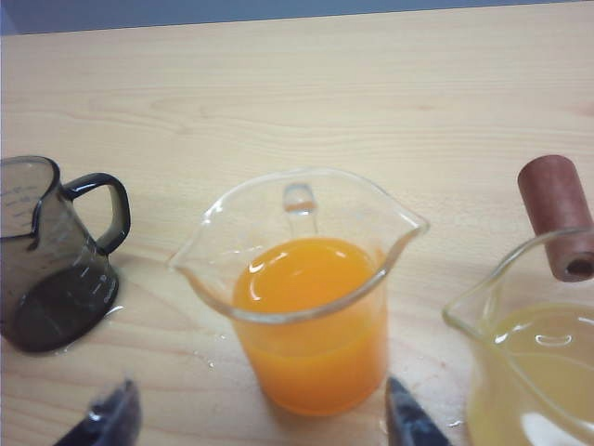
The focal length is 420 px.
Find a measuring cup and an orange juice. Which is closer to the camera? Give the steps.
Measuring cup: pixel (58, 276), depth ≈ 16.2 cm
Orange juice: pixel (318, 366), depth ≈ 12.2 cm
Depths: 12.2 < 16.2
Answer: orange juice
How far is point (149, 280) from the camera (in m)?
0.199
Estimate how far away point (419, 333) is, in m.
0.158
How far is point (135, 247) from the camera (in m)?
0.217
